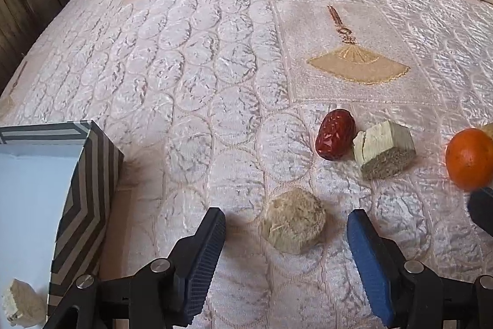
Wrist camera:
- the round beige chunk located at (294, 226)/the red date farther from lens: The red date.
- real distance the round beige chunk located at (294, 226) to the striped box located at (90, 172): 0.102 m.
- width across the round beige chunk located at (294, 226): 0.027 m.
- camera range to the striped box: 0.107 m.
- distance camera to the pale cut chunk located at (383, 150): 0.116 m.
